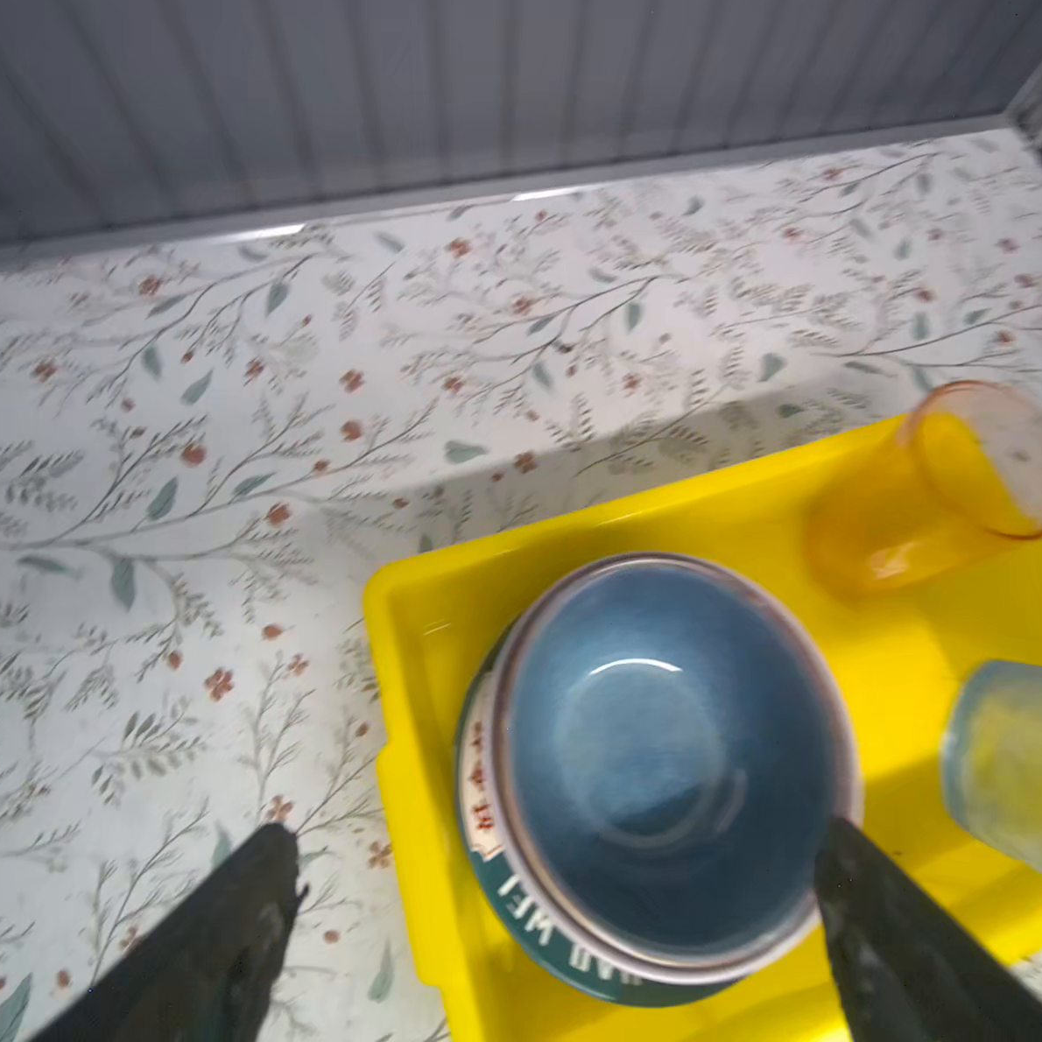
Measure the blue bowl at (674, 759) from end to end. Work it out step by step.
Physical span ≈ 14.4 cm
Endpoints: (498, 800), (851, 735)
Span in the image = √((851 - 498)² + (800 - 735)²) = 359 px
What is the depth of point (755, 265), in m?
0.518
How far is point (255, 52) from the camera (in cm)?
41.2
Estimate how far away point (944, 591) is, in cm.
39.0
